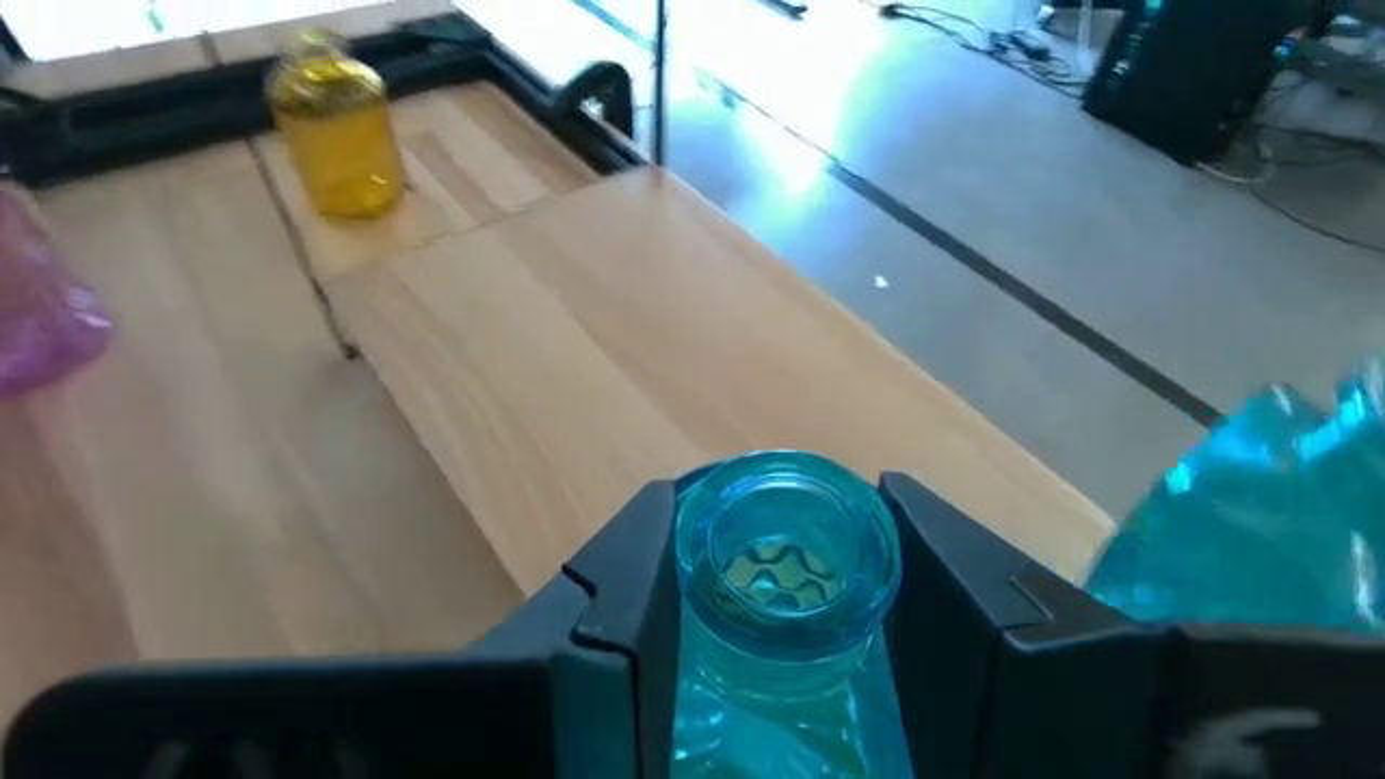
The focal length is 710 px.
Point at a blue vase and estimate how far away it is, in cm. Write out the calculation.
Location: (786, 542)
Opposite edges: (682, 615), (884, 615)
Span in the image = 884 - 682 = 202 px
Real span ~ 2.6 cm
Distance from the camera = focal length * real span / span in the image = 710 * 2.6 / 202 = 9.1 cm
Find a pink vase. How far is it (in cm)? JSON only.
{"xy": [55, 323], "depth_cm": 33.1}
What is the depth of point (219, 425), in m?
0.328
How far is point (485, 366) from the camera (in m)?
0.308
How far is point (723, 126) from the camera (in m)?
2.312
